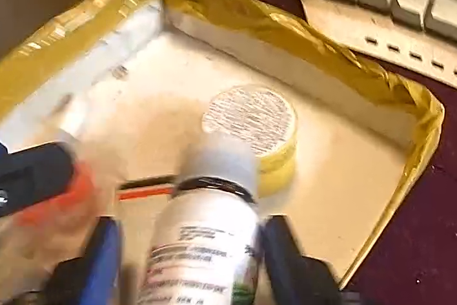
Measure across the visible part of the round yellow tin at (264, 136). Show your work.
Physical size ≈ 4.7 cm
Edge pixels: (226, 89), (294, 173)
Size in pixels = sqrt((294 - 226)^2 + (173 - 89)^2) = 108 px
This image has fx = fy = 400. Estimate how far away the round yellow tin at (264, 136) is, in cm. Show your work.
Depth = focal length * physical size / size in pixels = 400 * 4.7 / 108 = 17.4 cm
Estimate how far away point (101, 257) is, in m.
0.100
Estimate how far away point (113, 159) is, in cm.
20.1
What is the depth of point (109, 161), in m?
0.198
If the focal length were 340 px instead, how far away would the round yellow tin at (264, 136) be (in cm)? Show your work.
Depth = focal length * physical size / size in pixels = 340 * 4.7 / 108 = 14.8 cm
